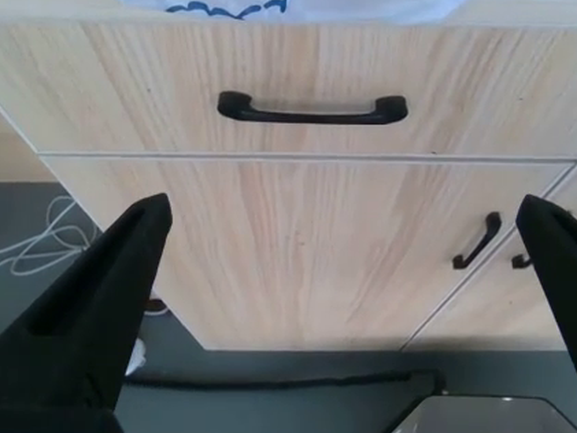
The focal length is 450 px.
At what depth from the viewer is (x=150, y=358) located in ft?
3.382

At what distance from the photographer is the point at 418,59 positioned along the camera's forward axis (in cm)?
28.0

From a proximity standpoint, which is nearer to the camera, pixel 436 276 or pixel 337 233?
pixel 337 233

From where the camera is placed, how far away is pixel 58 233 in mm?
1150

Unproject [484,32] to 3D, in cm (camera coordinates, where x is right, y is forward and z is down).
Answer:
(11.3, 25.8, -10.6)

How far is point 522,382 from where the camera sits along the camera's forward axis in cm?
98.1

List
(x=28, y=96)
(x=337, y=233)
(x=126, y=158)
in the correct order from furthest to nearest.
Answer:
(x=337, y=233)
(x=126, y=158)
(x=28, y=96)

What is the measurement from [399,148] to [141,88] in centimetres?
19.3

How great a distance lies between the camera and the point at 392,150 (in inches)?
14.14

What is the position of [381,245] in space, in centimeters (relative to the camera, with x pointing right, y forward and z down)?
(10.8, 51.7, 3.4)

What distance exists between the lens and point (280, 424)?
96.4cm

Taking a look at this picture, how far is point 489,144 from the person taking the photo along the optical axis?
13.74 inches

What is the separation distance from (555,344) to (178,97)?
3.099 feet

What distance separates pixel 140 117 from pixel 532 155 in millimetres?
307

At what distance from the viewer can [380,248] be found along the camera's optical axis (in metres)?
0.521

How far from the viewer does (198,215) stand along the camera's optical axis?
0.465 meters

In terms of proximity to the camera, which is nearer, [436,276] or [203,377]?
[436,276]

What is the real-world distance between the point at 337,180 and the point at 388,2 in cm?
20.7

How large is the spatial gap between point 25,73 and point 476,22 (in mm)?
281

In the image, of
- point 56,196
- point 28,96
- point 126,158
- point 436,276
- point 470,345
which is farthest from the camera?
point 56,196

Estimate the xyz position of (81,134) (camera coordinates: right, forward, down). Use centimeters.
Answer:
(-15.7, 36.0, -6.2)

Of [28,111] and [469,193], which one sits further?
[469,193]

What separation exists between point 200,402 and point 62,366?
996 millimetres
